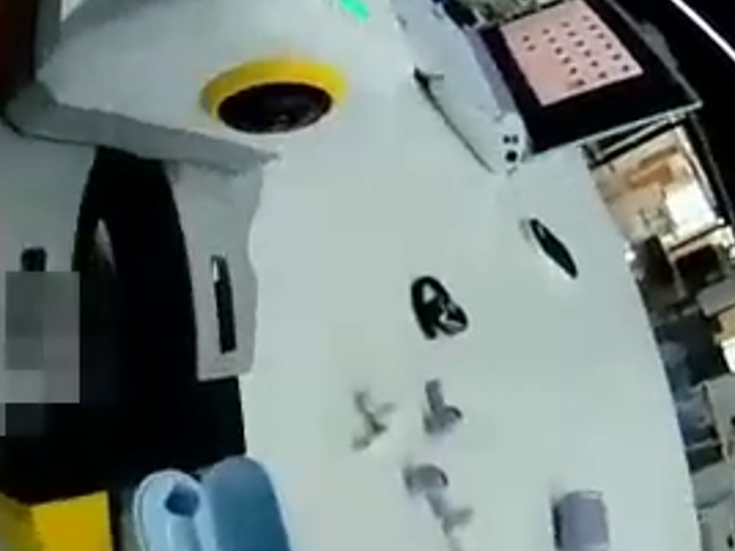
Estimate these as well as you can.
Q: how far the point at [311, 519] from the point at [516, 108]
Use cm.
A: 64.8 cm.
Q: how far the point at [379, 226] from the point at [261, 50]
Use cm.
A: 25.4 cm.
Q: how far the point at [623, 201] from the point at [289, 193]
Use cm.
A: 615.8 cm.
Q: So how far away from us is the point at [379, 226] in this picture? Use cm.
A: 35.0 cm.
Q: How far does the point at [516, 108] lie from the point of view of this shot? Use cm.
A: 72.3 cm.
